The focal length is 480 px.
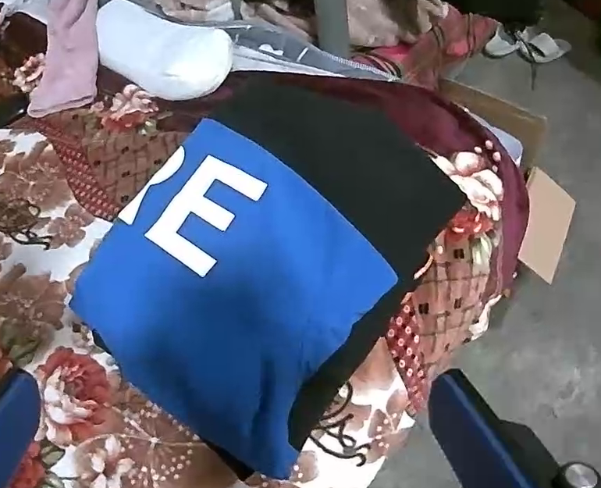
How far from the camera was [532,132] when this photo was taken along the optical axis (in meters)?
1.067

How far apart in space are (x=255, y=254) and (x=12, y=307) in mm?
441

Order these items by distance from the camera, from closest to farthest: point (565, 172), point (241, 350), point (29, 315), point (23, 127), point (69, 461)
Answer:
point (241, 350) < point (69, 461) < point (29, 315) < point (23, 127) < point (565, 172)

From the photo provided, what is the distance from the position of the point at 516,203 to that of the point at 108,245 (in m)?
0.526

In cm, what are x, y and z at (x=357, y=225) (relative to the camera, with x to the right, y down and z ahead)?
(5.1, -1.7, 42.9)

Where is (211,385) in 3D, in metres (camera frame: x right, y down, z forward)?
(-0.073, 0.120, 0.391)

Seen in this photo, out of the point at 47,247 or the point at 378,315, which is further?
the point at 47,247

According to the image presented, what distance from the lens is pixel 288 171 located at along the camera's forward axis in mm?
453

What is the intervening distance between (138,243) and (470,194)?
15.43 inches

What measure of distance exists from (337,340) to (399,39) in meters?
0.638

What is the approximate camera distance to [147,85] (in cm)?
79.1

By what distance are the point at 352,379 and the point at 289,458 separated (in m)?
0.154

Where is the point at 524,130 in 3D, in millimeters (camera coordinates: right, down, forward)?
(567, -277, 1084)

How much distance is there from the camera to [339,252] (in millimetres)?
423

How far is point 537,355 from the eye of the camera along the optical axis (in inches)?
42.91

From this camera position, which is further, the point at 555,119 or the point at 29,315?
the point at 555,119

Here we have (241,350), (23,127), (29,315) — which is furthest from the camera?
(23,127)

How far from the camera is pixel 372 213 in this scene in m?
0.431

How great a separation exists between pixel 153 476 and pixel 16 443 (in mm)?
440

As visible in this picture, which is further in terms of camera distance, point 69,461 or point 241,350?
point 69,461

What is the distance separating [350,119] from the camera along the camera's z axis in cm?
46.8

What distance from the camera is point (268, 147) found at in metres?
0.467

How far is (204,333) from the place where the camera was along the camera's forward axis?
1.331 feet
